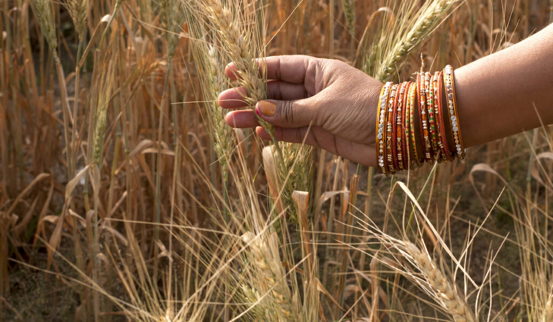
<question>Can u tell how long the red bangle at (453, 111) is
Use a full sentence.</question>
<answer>From one end to the other, the red bangle at (453, 111) is roughly 63 millimetres.</answer>
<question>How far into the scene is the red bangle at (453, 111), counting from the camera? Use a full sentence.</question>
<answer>The depth at the red bangle at (453, 111) is 567 millimetres.</answer>
